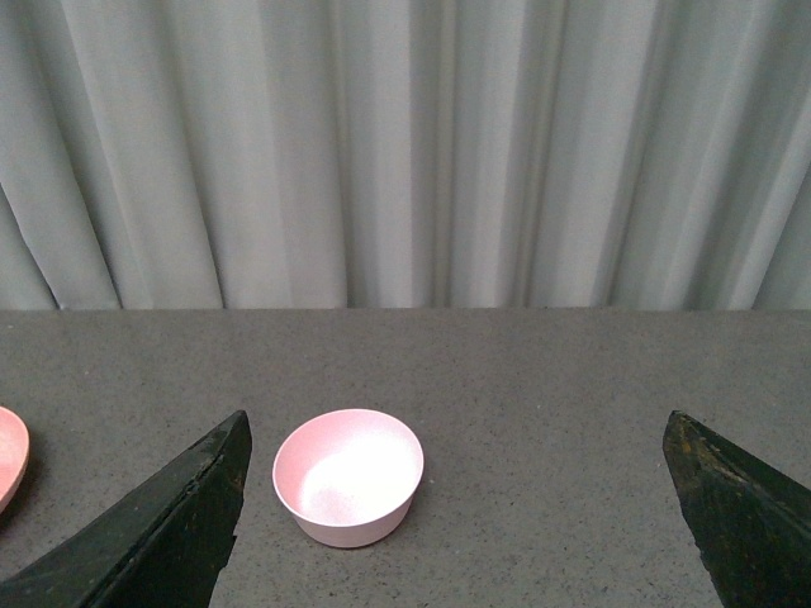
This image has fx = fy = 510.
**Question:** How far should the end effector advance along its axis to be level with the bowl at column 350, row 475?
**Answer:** 0.230 m

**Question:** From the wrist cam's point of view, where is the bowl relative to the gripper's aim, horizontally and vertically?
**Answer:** left 0.057 m, then down 0.273 m

